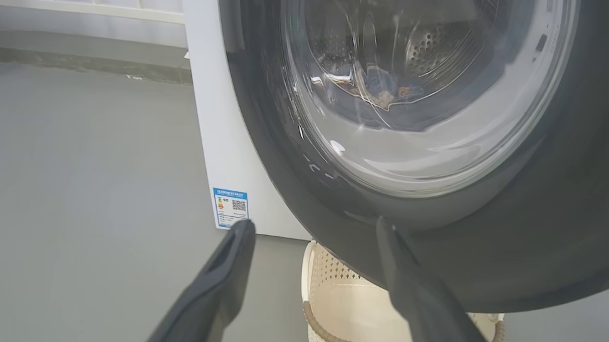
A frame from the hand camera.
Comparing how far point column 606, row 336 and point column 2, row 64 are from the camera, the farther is point column 2, row 64.
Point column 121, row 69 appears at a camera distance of 1121 mm.
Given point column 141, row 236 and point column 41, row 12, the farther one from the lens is point column 41, row 12.
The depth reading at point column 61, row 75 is 1113 mm.
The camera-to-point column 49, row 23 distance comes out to 1161 mm.
